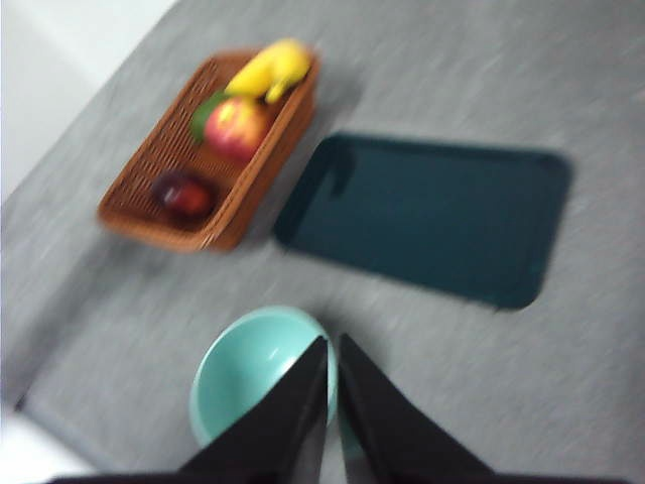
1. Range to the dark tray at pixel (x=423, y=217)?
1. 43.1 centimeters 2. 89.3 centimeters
1
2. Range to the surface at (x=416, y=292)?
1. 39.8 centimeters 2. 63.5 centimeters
1
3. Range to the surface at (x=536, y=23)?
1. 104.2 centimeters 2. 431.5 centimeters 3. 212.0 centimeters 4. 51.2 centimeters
4
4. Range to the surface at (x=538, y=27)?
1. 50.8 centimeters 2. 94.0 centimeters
1
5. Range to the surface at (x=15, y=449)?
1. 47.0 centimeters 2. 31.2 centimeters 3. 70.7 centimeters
1
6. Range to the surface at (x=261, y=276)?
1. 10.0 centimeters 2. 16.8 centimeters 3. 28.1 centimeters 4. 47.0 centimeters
4
